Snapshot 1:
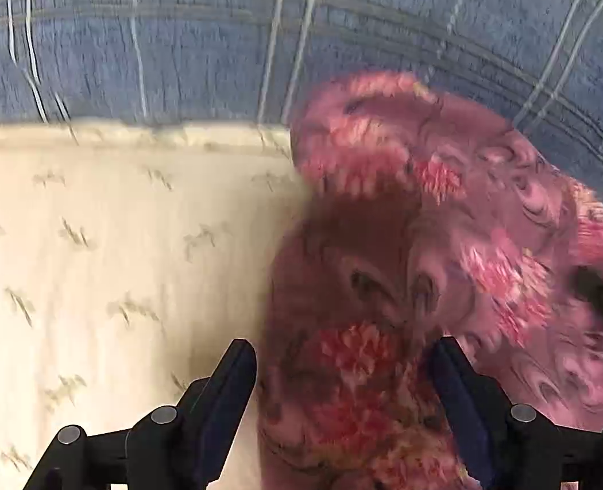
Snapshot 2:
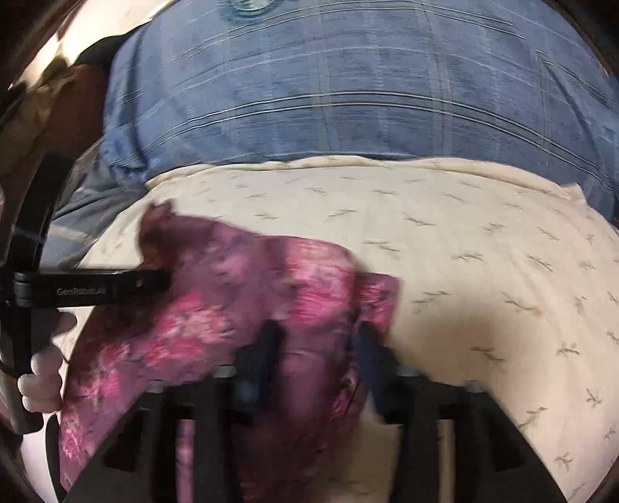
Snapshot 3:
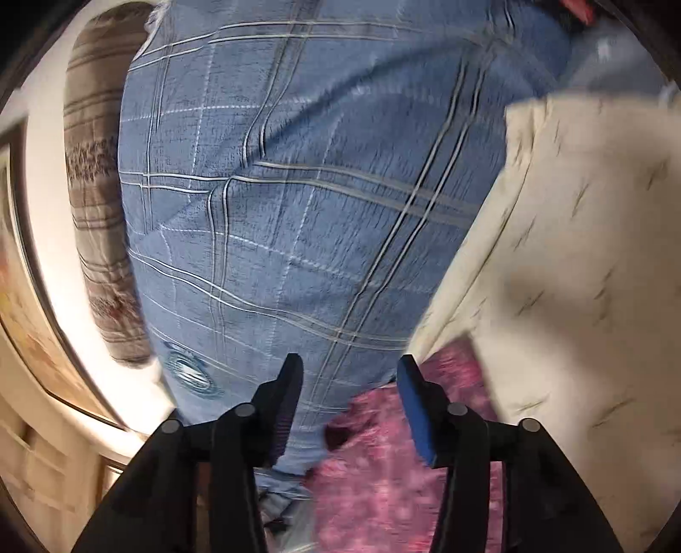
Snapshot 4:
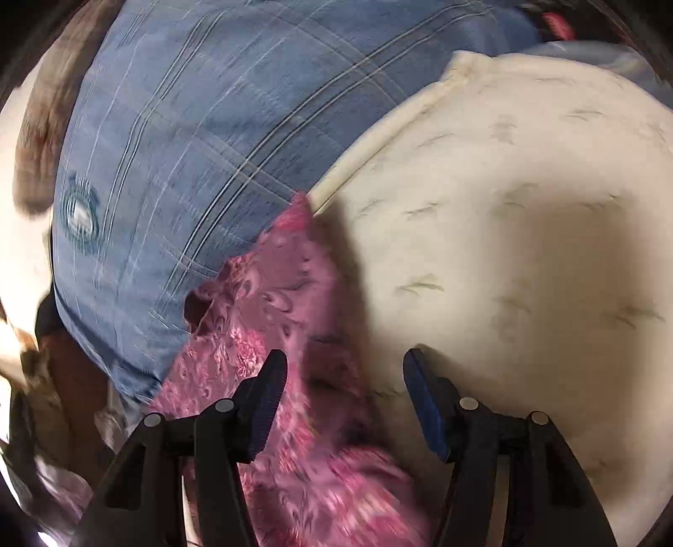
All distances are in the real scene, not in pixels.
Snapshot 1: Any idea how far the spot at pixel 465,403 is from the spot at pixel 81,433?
roughly 9.9 centimeters

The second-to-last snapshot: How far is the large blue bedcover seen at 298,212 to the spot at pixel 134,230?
It's about 27.2 centimeters.

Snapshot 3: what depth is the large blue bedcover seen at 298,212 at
19.8 centimeters or so.

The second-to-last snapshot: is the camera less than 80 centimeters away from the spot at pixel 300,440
yes

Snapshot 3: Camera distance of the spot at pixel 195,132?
17.3 centimeters, roughly.

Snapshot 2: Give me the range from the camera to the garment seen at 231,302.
Its depth is about 13.7 centimeters.

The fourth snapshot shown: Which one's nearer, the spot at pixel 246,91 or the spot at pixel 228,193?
I'd say the spot at pixel 246,91.

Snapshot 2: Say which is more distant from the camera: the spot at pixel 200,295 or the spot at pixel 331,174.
The spot at pixel 331,174 is more distant.

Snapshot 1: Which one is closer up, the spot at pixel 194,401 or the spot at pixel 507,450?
Closer: the spot at pixel 507,450

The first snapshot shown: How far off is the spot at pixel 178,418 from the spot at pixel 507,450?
~7.6 centimeters

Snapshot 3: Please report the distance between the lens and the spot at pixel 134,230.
About 27.4 centimeters.

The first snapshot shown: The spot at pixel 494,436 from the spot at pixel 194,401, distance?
I'd say 7.3 centimeters.

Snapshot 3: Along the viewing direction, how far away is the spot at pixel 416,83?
Approximately 12.9 centimeters.

